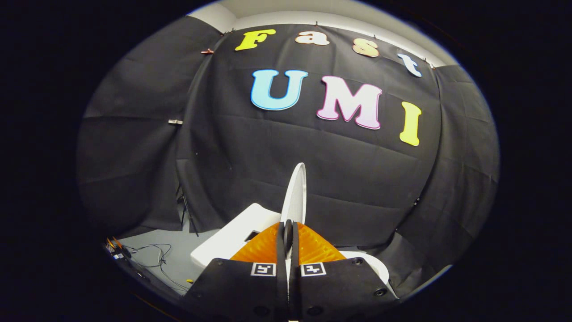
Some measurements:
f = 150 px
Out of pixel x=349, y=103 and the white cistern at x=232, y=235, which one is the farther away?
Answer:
Pixel x=349, y=103
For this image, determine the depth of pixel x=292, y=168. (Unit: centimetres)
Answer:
78.2 cm
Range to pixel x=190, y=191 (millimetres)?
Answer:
899 mm
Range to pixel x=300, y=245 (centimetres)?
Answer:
9.3 cm
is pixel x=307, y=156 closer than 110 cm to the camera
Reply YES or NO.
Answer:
YES
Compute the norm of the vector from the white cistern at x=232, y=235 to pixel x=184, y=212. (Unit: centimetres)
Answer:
102.3 cm
